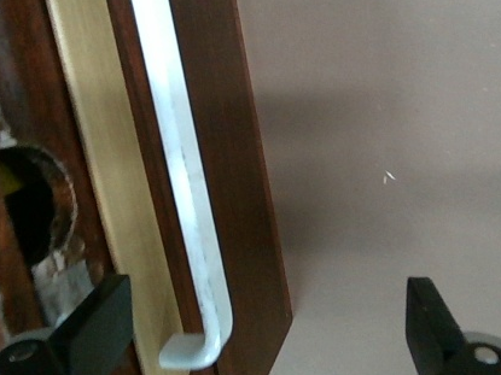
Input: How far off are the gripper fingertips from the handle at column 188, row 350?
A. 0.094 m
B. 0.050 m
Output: B
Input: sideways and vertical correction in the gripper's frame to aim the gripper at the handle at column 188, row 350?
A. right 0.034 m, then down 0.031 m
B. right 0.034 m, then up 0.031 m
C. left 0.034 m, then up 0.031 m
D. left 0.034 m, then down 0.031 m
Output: D
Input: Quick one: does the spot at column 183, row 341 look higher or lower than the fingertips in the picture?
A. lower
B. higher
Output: A
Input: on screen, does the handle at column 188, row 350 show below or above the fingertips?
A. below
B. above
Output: A
